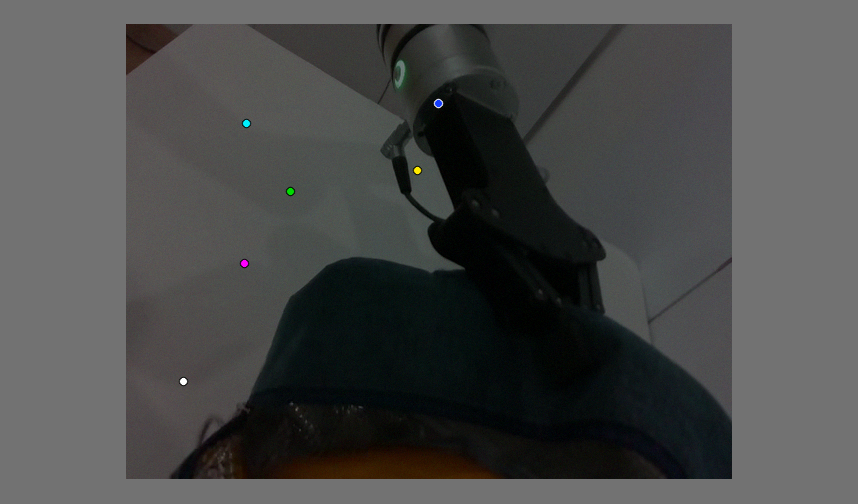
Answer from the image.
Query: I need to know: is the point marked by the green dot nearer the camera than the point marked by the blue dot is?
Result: No
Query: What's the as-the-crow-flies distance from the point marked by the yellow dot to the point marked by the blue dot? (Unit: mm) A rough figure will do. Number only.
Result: 349
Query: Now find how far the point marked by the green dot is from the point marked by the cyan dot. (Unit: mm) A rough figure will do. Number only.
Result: 83
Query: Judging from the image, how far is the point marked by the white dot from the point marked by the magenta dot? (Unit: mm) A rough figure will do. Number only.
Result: 110
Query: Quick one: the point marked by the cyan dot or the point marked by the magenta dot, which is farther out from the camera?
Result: point marked by the cyan dot
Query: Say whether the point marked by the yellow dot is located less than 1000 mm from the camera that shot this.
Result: Yes
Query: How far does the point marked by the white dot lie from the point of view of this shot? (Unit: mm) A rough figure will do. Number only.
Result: 378
